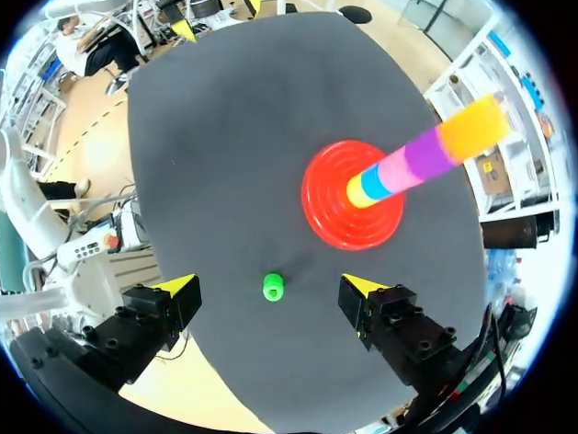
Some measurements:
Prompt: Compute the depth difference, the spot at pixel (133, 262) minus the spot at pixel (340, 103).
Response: ~0.114 meters

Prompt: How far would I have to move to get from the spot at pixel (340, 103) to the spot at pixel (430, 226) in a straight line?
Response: ~0.281 meters

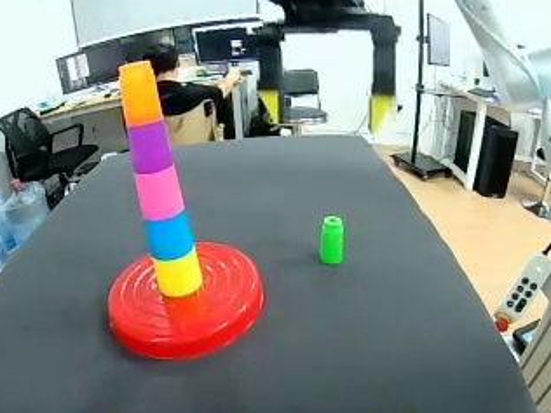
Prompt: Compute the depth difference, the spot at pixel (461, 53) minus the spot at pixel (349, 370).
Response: ~2.693 meters

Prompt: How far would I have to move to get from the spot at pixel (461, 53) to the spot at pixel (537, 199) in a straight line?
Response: ~1.492 meters

